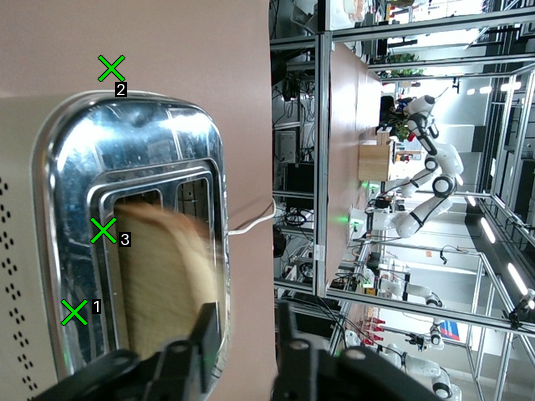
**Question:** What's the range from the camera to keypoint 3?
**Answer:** The depth is 16.5 centimetres.

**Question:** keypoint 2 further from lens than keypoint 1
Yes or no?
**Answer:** yes

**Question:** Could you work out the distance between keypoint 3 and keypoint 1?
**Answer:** It's about 4.1 centimetres.

